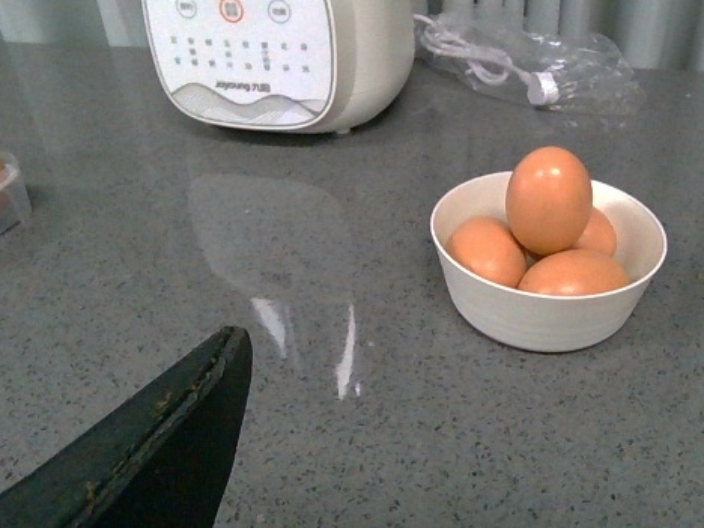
I need to move sideways to line up with the white bowl @ (542, 319), and the move is 0.040 meters right.
Measured from the fingertips, the big white appliance @ (276, 8) is 0.383 meters away.
Along the tool axis, the white bowl @ (542, 319) sits beyond the tool tip by 0.133 meters.
